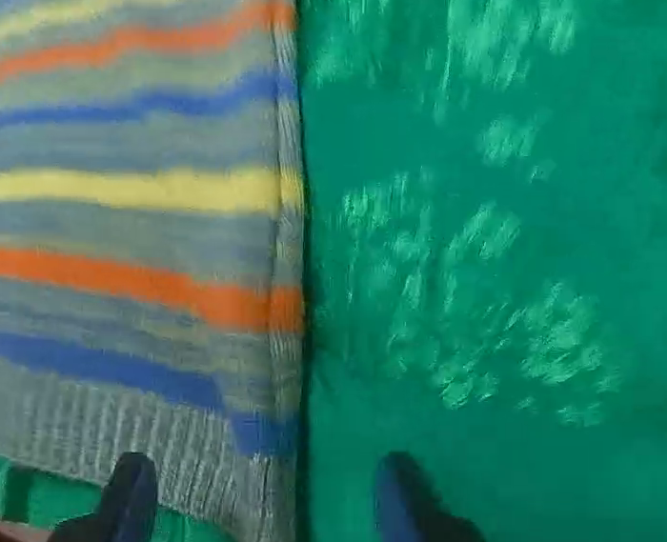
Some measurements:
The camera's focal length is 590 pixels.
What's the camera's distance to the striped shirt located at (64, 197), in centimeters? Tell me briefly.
Approximately 15.6 cm.

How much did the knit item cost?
Can't tell from the photo

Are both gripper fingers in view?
Yes, both are

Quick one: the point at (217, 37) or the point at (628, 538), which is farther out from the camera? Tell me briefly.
The point at (217, 37) is further away.

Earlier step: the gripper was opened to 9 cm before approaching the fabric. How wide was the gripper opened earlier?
9 cm

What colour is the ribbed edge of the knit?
Grey

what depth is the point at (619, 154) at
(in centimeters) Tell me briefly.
12.4 cm, roughly.

